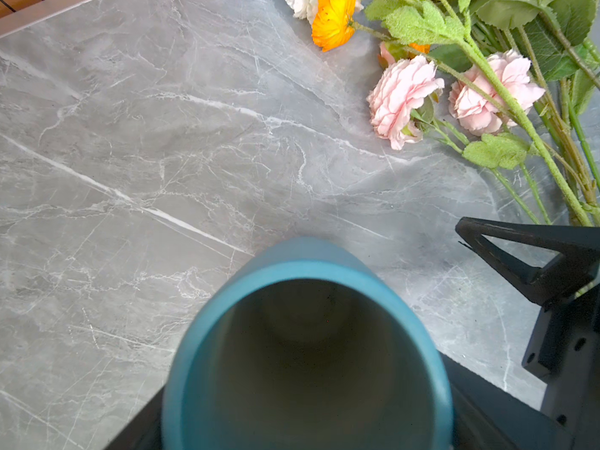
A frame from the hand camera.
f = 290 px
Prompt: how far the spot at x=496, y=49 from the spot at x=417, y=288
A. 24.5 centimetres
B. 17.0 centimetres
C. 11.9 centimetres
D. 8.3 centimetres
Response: A. 24.5 centimetres

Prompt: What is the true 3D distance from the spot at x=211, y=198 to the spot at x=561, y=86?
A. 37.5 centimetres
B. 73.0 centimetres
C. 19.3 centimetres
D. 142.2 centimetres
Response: A. 37.5 centimetres

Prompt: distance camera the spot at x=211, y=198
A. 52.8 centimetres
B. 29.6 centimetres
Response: B. 29.6 centimetres

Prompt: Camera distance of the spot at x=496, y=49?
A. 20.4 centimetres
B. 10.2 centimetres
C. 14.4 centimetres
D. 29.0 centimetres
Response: D. 29.0 centimetres

